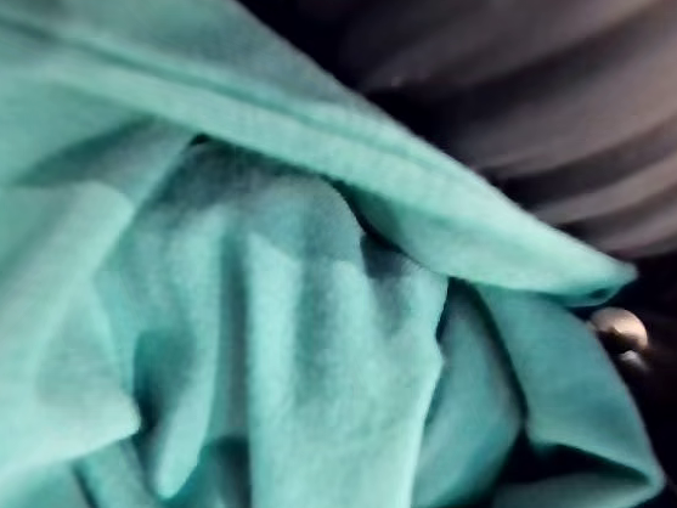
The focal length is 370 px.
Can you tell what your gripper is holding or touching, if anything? Can't tell; no gripper is clearly visible
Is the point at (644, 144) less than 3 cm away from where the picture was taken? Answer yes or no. No
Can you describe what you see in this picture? A blurry close-up shows folded teal fabric in front of a dark, ridged surface, with a small shiny rounded object at the right.
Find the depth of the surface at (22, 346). About 5.5 cm
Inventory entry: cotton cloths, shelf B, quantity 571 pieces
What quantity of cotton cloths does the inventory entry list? The entry lists 571 pieces.
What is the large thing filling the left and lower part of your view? Crumpled teal fabric
